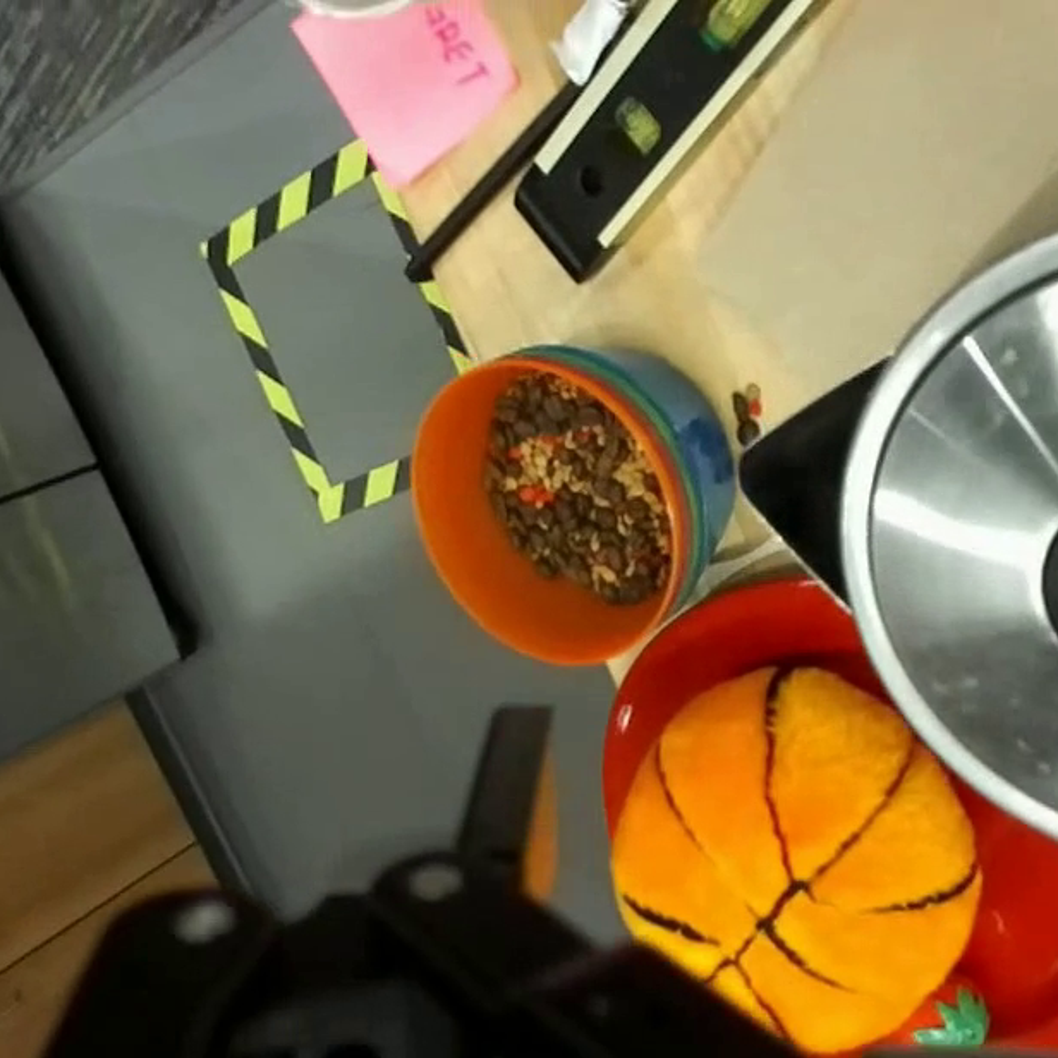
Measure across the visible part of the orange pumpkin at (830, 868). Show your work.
Actual span ≈ 13.4 cm
Endpoints: (654, 750), (959, 955)
Span in the image = sqrt((959 - 654)^2 + (955 - 750)^2) = 367 px
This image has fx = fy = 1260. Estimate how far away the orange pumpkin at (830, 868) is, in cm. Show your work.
Depth = focal length * actual span / span in the image = 1260 * 13.4 / 367 = 46.0 cm
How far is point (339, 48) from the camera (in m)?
0.516
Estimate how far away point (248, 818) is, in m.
2.601
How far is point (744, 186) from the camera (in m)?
0.444
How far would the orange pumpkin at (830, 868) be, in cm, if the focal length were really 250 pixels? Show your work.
Depth = focal length * actual span / span in the image = 250 * 13.4 / 367 = 9.1 cm
